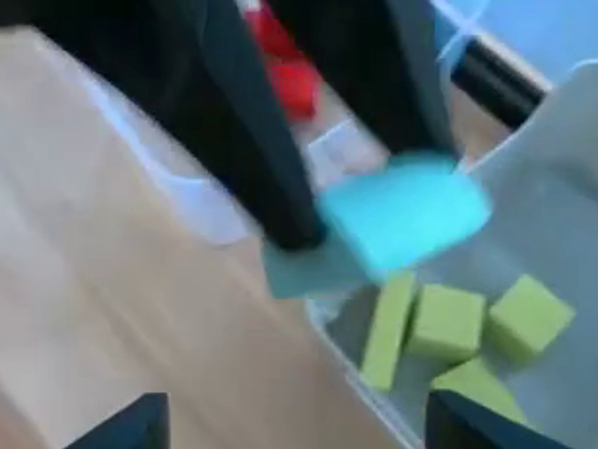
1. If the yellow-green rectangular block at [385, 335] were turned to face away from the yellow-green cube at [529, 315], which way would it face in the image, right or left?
left
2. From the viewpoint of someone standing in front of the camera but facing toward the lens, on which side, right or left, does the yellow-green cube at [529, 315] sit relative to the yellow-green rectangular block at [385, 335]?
left
